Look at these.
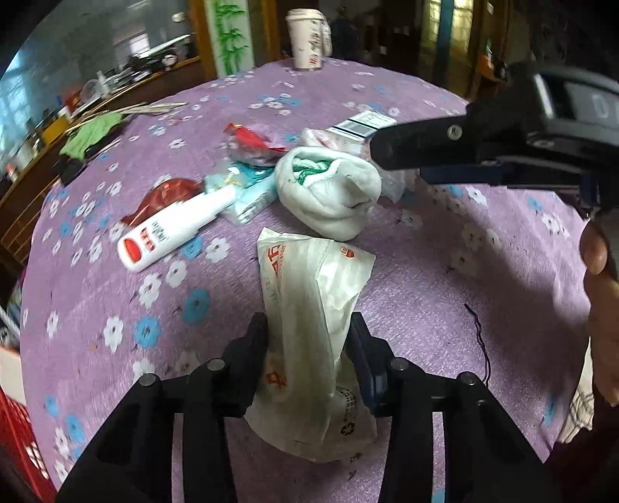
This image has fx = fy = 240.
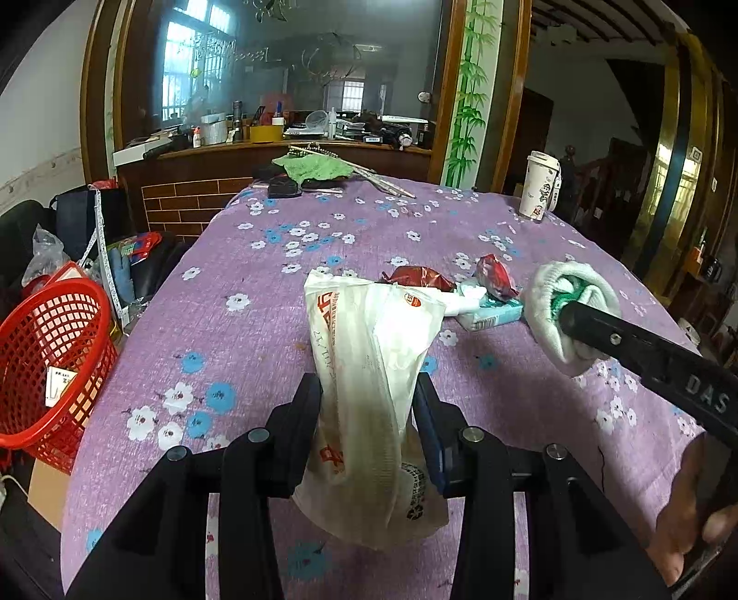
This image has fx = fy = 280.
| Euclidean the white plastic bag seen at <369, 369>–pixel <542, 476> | 6.9 cm |
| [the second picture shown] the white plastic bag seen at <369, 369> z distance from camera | 10.1 cm |
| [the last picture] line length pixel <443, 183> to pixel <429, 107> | 32.1 cm |
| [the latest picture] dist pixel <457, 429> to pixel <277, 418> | 5.9 cm |
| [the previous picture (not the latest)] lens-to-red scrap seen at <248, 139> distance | 15.3 cm |
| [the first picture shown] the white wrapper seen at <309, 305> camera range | 10.1 cm |
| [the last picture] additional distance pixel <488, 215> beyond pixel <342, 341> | 48.3 cm |
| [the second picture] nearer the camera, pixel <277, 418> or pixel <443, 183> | Pixel <277, 418> |
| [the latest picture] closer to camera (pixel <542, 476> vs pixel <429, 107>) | Pixel <542, 476> |
